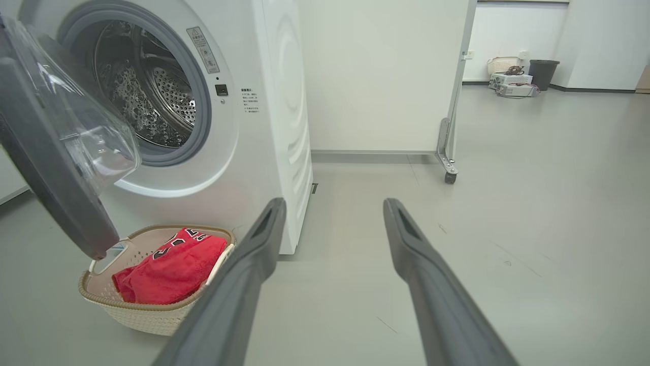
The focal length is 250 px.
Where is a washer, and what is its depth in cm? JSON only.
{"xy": [274, 101], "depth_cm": 50.2}
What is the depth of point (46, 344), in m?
0.52
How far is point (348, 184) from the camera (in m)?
1.04
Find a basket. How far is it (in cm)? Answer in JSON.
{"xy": [148, 321], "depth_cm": 49.3}
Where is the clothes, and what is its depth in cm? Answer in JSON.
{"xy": [172, 270], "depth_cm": 50.3}
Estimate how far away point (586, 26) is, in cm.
208.6
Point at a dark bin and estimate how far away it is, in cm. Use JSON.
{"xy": [543, 73], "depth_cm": 242.9}
